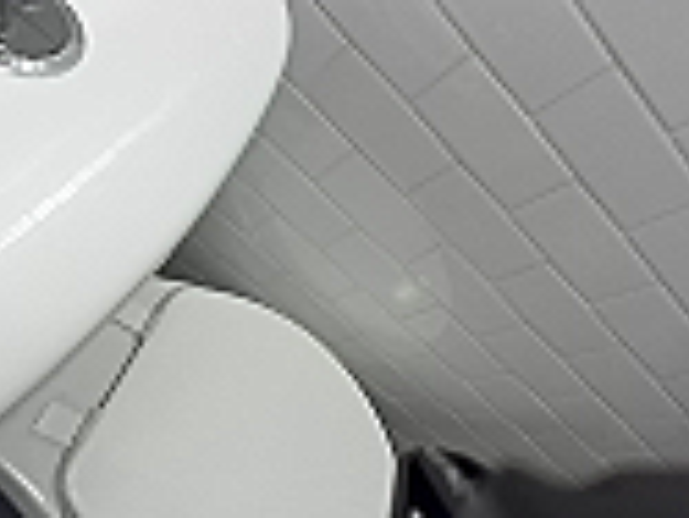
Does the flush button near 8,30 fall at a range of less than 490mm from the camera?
yes
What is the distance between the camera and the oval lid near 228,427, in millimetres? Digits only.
597
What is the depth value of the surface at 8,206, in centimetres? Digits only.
19.0
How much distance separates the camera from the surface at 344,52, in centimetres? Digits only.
45.2
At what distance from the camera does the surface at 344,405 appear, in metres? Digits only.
0.720
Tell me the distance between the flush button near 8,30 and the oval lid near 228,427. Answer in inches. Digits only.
19.2
